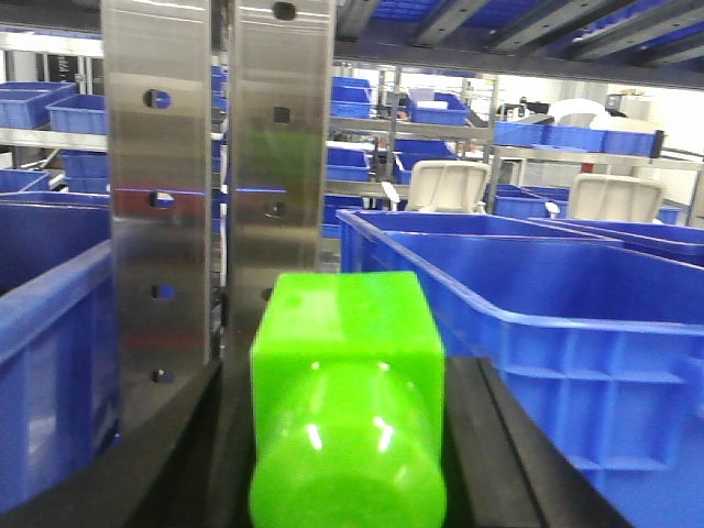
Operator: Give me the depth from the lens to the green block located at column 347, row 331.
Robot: 3.6 inches
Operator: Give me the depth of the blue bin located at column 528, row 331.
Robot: 10.8 inches
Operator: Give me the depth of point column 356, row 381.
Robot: 3.3 inches
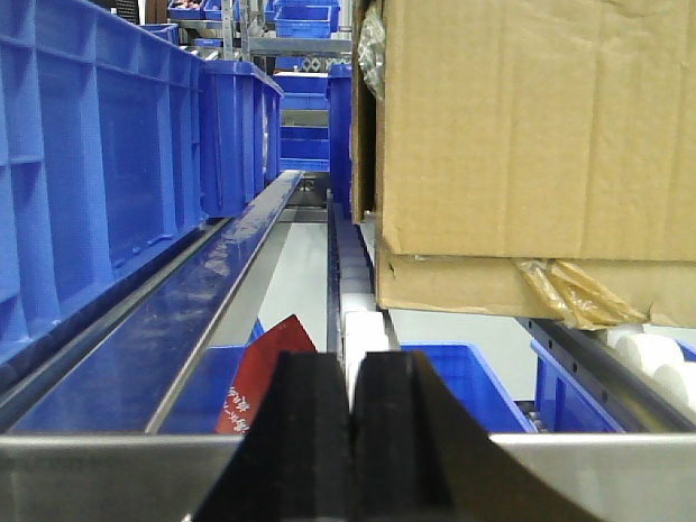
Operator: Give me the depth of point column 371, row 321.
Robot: 12.4 inches
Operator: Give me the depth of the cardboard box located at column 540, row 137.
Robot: 11.3 inches
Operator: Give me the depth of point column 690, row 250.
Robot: 11.6 inches
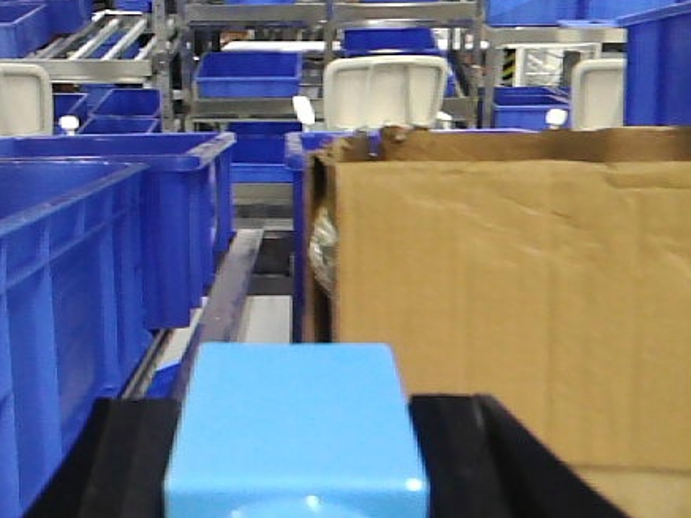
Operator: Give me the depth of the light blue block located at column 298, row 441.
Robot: 3.6 inches
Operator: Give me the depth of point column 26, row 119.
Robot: 88.8 inches
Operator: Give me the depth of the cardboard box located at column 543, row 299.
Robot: 16.0 inches
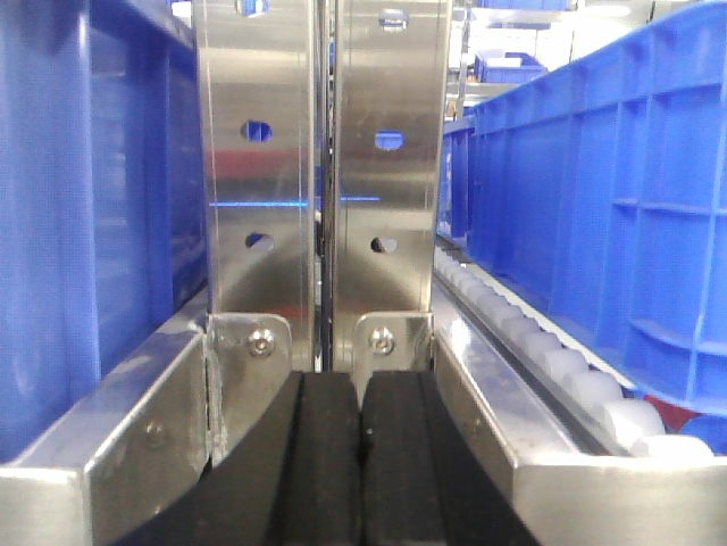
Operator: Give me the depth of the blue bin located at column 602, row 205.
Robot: 11.8 inches
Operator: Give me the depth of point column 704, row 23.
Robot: 8.4 inches
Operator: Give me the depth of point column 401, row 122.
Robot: 9.4 inches
